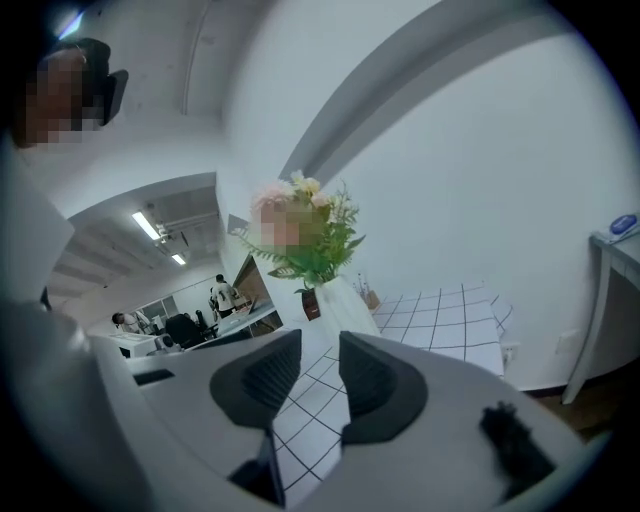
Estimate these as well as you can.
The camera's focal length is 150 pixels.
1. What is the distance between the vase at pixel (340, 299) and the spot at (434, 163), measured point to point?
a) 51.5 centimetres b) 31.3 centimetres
a
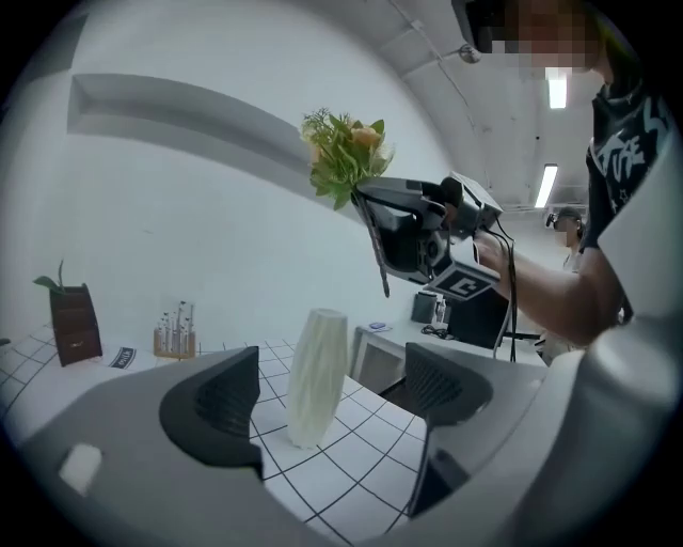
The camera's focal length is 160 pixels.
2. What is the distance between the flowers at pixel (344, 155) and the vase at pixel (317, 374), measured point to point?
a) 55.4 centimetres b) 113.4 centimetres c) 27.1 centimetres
c
